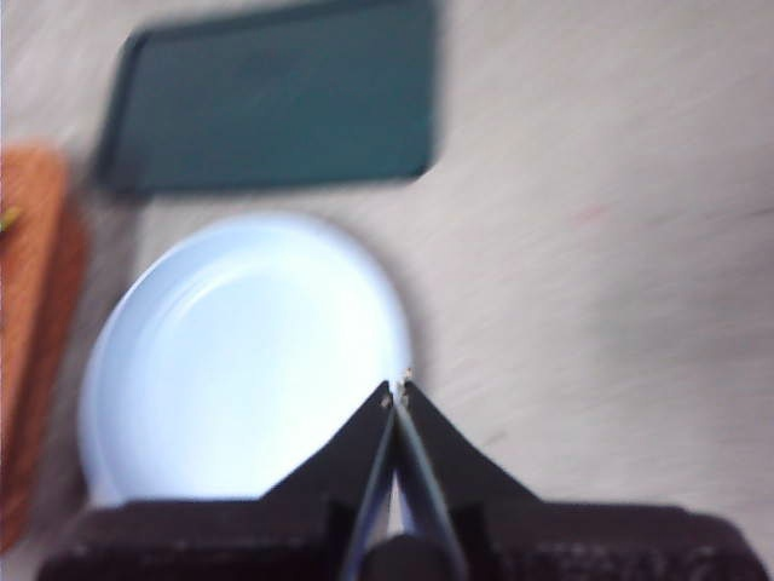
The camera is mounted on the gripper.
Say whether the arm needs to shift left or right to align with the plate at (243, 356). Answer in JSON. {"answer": "left"}
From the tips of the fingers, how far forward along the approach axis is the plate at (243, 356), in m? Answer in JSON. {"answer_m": 0.204}
